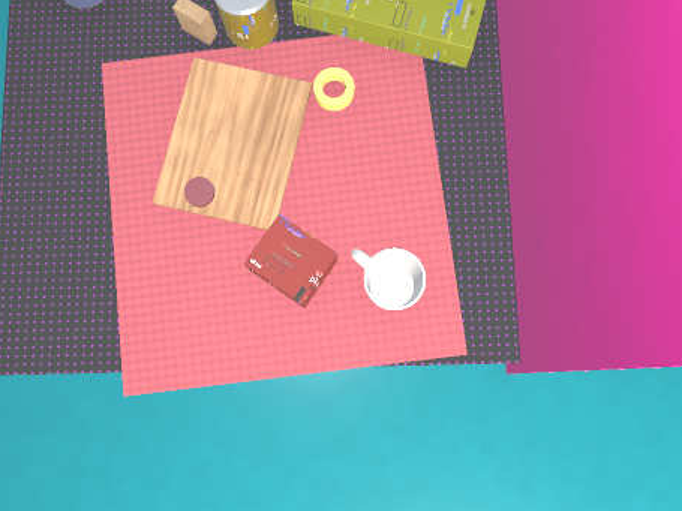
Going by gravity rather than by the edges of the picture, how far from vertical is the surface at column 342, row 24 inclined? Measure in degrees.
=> 0
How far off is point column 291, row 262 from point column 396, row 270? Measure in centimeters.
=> 14.1
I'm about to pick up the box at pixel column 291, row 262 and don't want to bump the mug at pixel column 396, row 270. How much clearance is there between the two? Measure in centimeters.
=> 1.8
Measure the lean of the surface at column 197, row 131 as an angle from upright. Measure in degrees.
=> 90
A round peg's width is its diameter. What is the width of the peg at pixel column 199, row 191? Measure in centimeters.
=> 3.9
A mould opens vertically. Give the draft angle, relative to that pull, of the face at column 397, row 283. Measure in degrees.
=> 90
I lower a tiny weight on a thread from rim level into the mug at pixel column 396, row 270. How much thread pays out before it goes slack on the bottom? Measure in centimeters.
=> 7.0
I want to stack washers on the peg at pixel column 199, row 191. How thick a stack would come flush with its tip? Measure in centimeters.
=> 0.8
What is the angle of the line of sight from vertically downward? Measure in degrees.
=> 9
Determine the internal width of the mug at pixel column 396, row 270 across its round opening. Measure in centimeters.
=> 6.8
